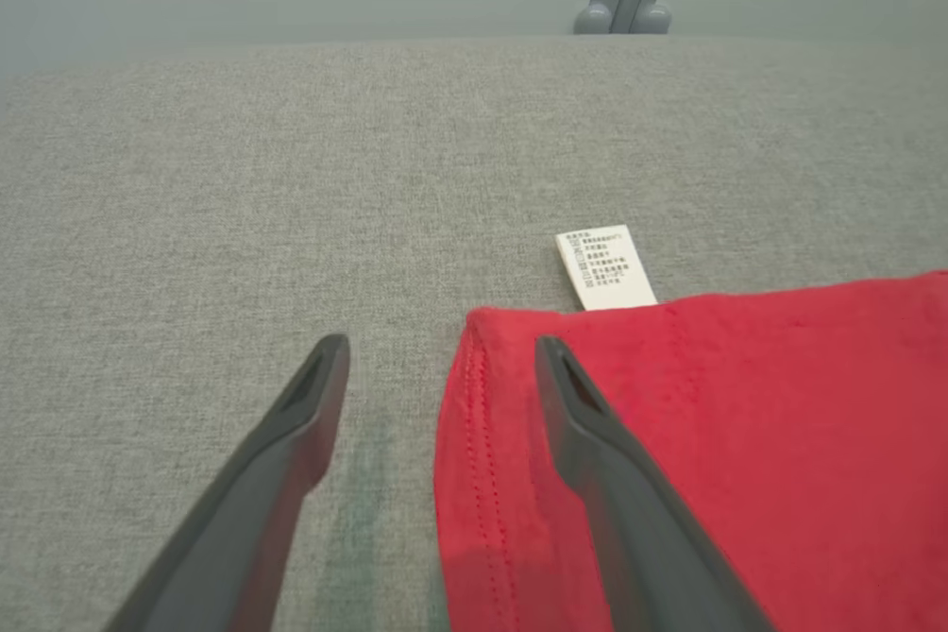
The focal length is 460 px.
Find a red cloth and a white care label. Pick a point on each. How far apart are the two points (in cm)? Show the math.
Red cloth: pixel (825, 404), depth ≈ 13.3 cm
White care label: pixel (599, 251), depth ≈ 15.6 cm
Offset across the image ≈ 7.8 cm
Depth offset = 15.6 - 13.3 = 2.3 cm
Total distance = √(offset across the image² + depth offset²) = √(7.8² + 2.3²) = 8.1 cm
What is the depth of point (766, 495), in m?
0.122
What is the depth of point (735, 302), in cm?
15.0
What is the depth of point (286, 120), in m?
0.205
